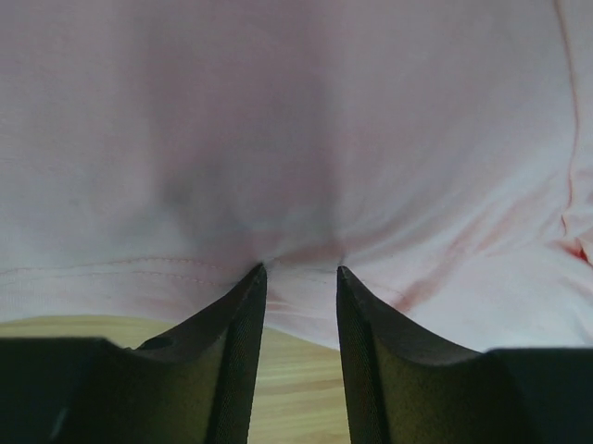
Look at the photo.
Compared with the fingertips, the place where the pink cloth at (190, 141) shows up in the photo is higher.
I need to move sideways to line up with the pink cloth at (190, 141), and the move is 3 cm to the left.
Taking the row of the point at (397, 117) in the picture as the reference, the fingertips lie below it.
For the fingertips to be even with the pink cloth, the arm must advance 1 cm.
